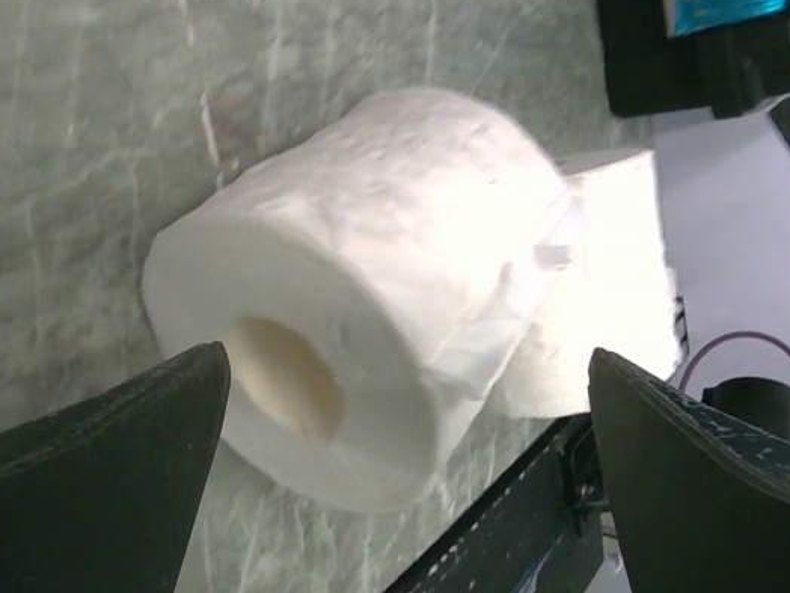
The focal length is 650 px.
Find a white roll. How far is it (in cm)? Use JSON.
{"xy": [365, 266], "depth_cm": 15.0}
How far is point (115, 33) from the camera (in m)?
0.198
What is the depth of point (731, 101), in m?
0.518
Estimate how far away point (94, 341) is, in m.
0.188
